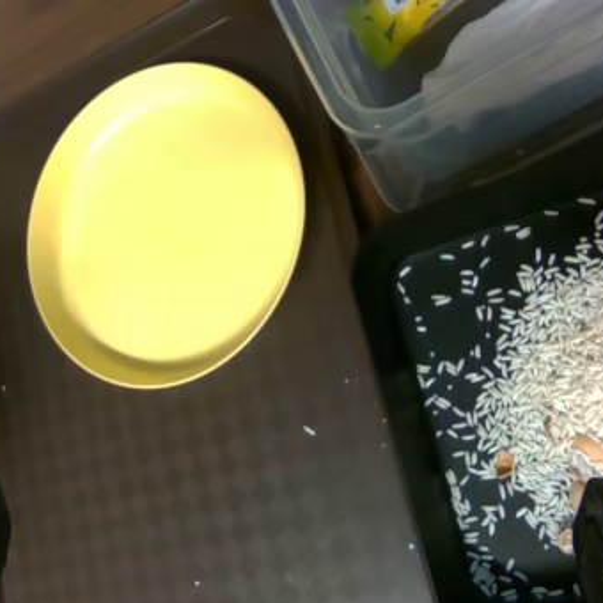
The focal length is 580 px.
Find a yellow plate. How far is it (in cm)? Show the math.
Position in the image: (169, 213)
Opposite edges: (92, 371), (238, 79)
Size in the image = sqrt((238 - 92)^2 + (371 - 79)^2) = 326 px
Real size ≈ 18.5 cm
Depth = focal length * real size / size in the image = 580 * 18.5 / 326 = 32.9 cm
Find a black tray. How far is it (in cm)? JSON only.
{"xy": [424, 229], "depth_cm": 27.6}
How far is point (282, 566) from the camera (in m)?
0.29
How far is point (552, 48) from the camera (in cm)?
23.1
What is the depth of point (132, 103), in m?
0.34
